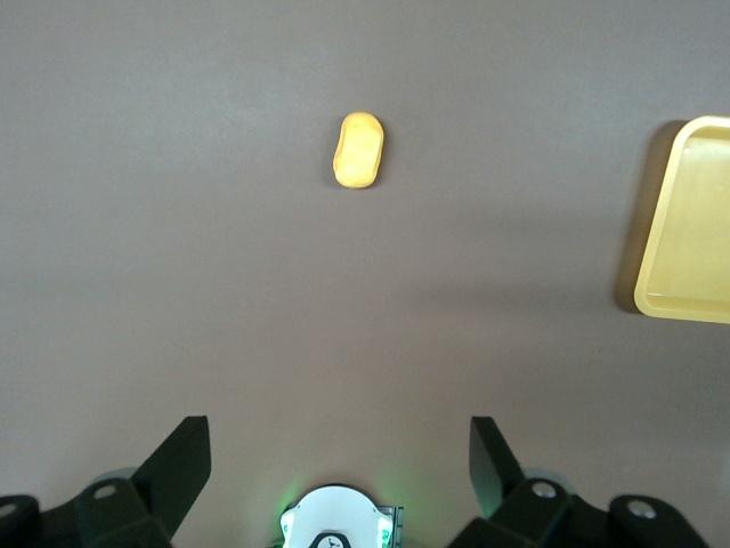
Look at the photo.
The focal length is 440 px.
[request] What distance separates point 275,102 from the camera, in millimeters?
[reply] 580
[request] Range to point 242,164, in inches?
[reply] 23.8
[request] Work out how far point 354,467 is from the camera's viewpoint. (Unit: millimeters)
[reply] 724
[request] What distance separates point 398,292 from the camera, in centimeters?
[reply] 64.2
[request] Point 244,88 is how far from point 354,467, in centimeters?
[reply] 59.5
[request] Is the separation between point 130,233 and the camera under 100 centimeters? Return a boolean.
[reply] True
